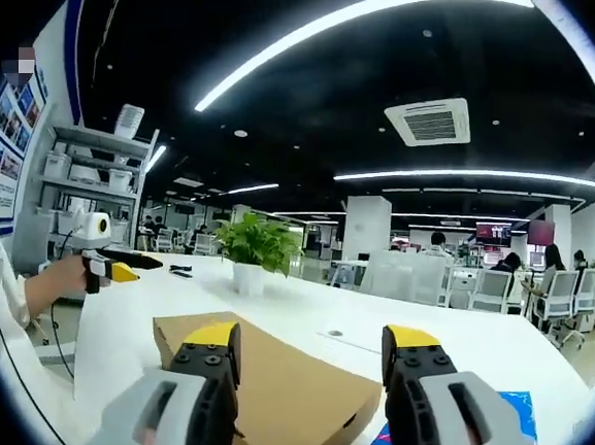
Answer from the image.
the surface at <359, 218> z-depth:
5514 millimetres
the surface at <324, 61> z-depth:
1681 millimetres
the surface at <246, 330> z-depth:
297 millimetres
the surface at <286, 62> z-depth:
1756 millimetres
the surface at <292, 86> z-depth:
2121 millimetres
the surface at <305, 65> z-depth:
1775 millimetres
